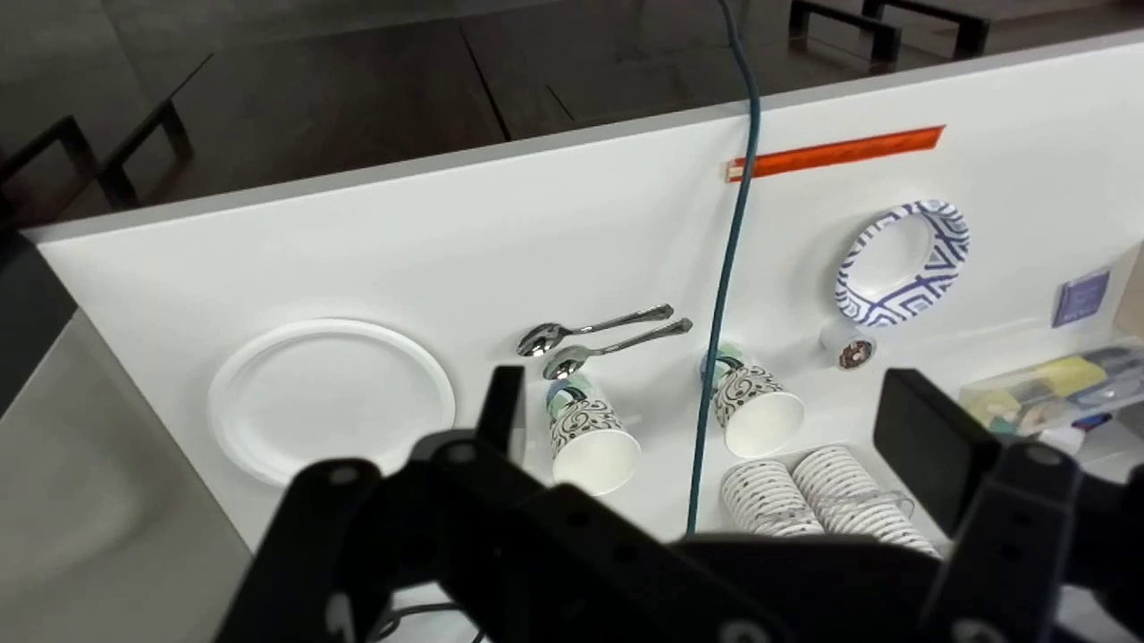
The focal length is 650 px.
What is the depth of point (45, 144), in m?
0.651
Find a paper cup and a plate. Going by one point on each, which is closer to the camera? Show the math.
Paper cup: at (593, 445), depth ≈ 61.4 cm
Plate: at (904, 262), depth ≈ 71.5 cm
Compare the depths: 61.4 < 71.5
Answer: paper cup
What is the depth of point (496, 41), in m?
0.990
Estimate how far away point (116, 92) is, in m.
0.929
